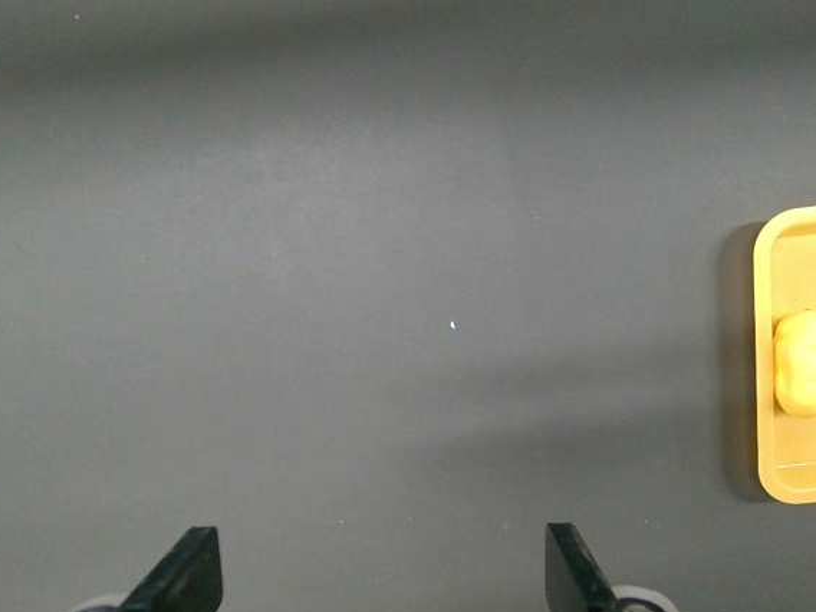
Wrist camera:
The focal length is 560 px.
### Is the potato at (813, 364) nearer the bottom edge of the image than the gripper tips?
No.

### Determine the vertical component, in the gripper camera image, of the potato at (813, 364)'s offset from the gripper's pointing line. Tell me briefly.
Approximately 2.5 cm up.

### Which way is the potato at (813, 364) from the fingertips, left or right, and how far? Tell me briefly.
33.6 cm to the right, more or less.

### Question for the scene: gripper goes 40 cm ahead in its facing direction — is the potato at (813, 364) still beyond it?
no

